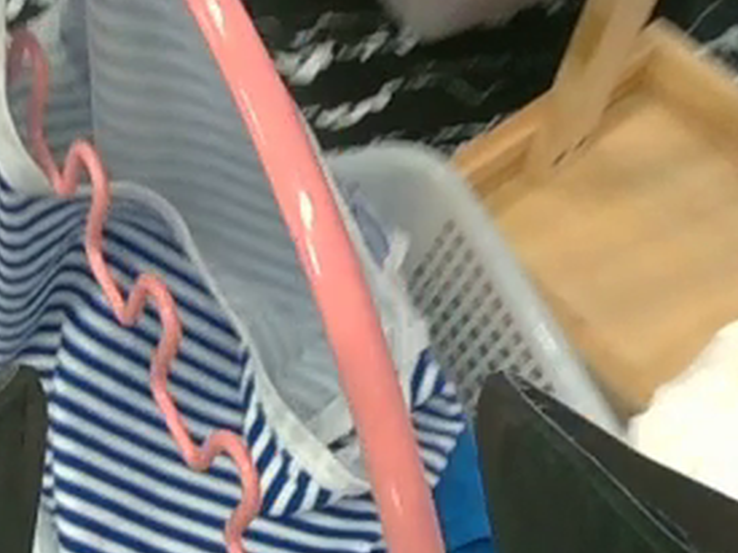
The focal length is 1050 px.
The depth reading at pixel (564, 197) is 70.1 cm.
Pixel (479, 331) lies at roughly 55.6 cm from the camera.
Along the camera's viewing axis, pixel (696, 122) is 73.7 cm out.
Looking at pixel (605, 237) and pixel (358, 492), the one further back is pixel (605, 237).
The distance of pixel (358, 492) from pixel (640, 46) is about 43.4 cm.
